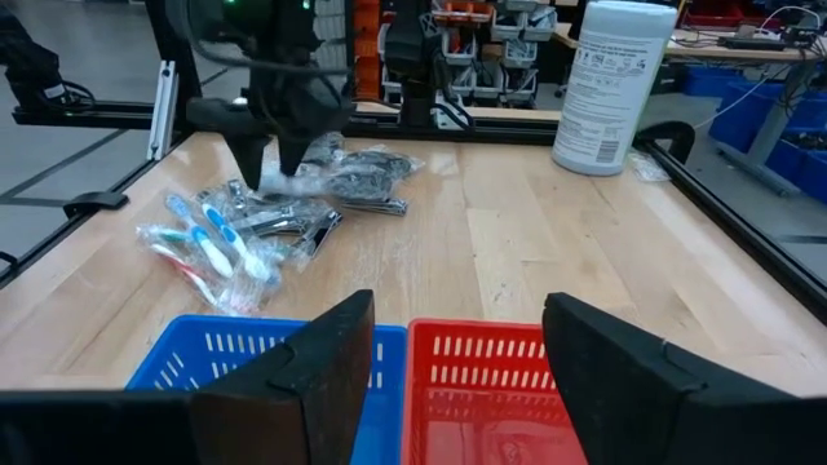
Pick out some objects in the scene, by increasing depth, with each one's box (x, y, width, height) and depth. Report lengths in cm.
- blue plastic basket: [127, 315, 280, 150]; 26.5 cm
- red plastic basket: [402, 319, 185, 146]; 28.9 cm
- clear plastic packet: [248, 238, 63, 33]; 39.8 cm
- clear plastic packet: [292, 211, 50, 51]; 42.3 cm
- clear plastic packet: [231, 196, 102, 42]; 43.9 cm
- wrapped toothbrush: [165, 194, 69, 85]; 45.5 cm
- clear plastic packet: [326, 164, 72, 38]; 50.1 cm
- clear plastic packet: [339, 145, 86, 36]; 58.1 cm
- clear plastic packet: [629, 151, 42, 31]; 60.8 cm
- blue storage bin: [765, 140, 40, 43]; 245.7 cm
- blue storage bin: [709, 83, 118, 69]; 274.4 cm
- blue storage bin: [682, 66, 62, 32]; 328.3 cm

